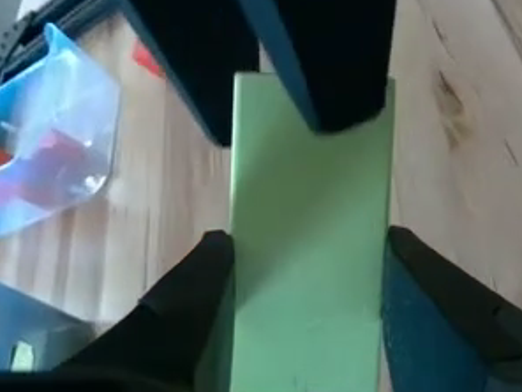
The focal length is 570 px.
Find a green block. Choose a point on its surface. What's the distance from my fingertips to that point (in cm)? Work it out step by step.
Where the fingertips would meet: at (307, 262), depth: about 11.0 cm
Green block: at (311, 180), depth: about 10.2 cm
Ahead = object depth - fingertip depth = 10.2 - 11.0 = -0.8 cm
Right of the fingertips: about 0.0 cm
Down from the fingertips: about -1.6 cm
Distance = sqrt(ahead^2 + right^2 + down^2) = sqrt((-0.8)^2 + 0.0^2 + (-1.6)^2) = 1.8 cm
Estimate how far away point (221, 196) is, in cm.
39.3
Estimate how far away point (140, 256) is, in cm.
41.8
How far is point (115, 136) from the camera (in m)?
0.51
